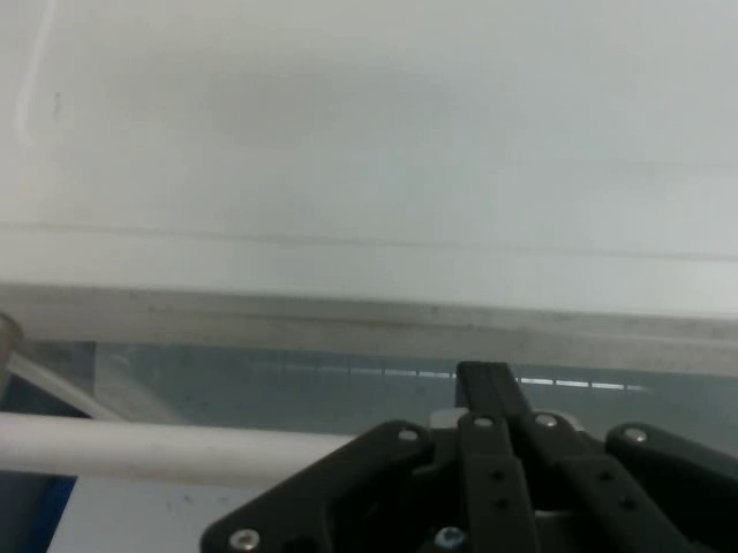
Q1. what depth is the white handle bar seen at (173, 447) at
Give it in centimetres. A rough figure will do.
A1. 22 centimetres, roughly.

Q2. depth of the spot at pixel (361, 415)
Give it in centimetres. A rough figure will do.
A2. Its depth is about 49 centimetres.

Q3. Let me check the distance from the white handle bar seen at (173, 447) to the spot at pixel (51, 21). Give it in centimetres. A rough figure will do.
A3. Just about 17 centimetres.

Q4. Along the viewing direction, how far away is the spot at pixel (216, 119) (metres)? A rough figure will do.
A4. Approximately 0.25 metres.

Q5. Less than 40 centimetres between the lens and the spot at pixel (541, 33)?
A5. Yes

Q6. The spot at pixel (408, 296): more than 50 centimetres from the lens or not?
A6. No

